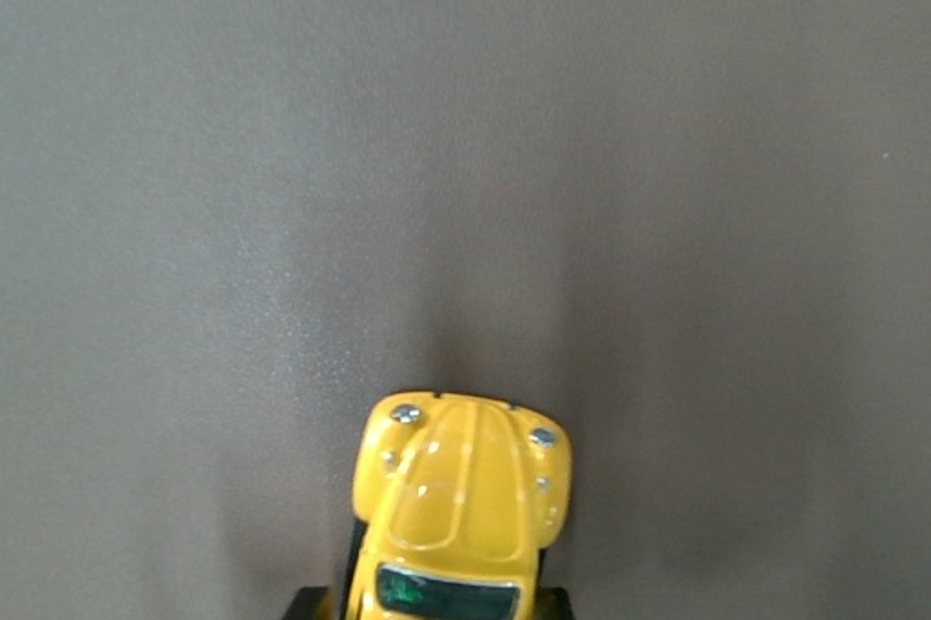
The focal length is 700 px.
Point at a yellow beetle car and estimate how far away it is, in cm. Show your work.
Pixel: (462, 475)
Edges: (350, 583), (531, 610)
Size in the image = sqrt((531 - 350)^2 + (610 - 583)^2) = 183 px
Real size ≈ 3.8 cm
Depth = focal length * real size / size in the image = 700 * 3.8 / 183 = 14.5 cm
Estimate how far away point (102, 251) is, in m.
0.16
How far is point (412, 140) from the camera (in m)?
0.16
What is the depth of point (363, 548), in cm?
15.0
